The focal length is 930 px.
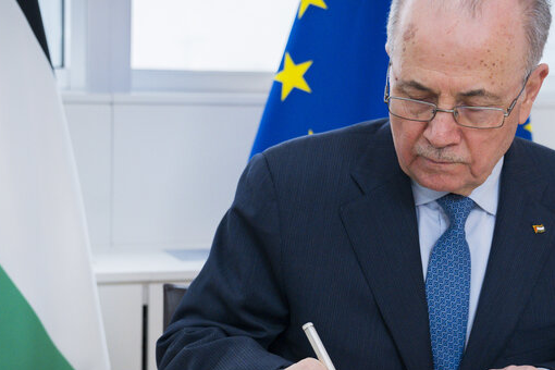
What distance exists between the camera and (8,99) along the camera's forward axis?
2.18m

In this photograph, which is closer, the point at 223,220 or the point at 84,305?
the point at 223,220

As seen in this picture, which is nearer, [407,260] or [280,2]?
[407,260]

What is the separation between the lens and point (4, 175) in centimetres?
218

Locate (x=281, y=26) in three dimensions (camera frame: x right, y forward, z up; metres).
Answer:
(0.01, 3.40, 0.57)

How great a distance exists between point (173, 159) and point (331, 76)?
0.67 metres

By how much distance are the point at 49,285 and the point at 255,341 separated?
0.87 meters

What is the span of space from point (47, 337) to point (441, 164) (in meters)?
1.16

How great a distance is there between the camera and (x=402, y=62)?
1.50m

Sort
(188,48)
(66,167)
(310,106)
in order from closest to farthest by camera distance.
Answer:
(66,167)
(310,106)
(188,48)

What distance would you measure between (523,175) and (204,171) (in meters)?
1.59

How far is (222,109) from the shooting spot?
125 inches

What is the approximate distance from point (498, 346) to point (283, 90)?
4.48 ft

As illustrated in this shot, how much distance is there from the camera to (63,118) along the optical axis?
229cm

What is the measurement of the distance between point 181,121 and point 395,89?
1.69 metres

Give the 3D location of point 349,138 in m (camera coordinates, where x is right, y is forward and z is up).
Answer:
(0.14, 1.77, 0.09)

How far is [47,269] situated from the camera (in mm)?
2244

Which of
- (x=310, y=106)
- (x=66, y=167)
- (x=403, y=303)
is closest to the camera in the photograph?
(x=403, y=303)

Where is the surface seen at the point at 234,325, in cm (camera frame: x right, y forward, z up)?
(-7, 157, -24)

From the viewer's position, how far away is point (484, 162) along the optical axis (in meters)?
1.56

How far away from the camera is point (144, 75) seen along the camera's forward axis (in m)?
3.27

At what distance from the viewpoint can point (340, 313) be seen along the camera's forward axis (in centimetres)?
158

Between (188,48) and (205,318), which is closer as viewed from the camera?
(205,318)
